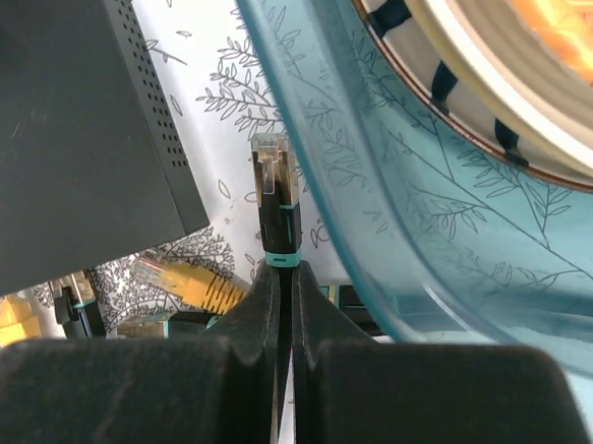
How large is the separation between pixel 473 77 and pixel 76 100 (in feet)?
0.39

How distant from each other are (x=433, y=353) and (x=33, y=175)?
146 mm

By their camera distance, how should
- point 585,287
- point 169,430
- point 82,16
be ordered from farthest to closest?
point 585,287 → point 82,16 → point 169,430

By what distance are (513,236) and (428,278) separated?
0.03 meters

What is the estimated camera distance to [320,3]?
0.14 meters

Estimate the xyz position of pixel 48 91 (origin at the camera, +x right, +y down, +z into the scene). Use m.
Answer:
(-0.082, -0.043, 0.130)

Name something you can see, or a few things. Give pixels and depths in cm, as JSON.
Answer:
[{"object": "plug", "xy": [275, 199], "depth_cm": 12.0}]

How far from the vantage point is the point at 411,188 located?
0.484 feet

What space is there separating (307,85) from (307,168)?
0.098 feet

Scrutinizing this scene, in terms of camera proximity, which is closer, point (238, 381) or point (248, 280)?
point (238, 381)

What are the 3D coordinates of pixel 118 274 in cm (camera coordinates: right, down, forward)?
(-7.4, 2.2, 16.4)

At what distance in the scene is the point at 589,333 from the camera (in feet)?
0.49

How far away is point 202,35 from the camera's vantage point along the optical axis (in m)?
0.15

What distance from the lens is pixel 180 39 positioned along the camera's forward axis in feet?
0.48

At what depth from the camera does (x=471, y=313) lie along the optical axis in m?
0.15

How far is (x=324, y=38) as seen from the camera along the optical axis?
14.3 cm

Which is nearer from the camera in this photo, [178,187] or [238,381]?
[238,381]

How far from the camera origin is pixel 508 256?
5.80 inches
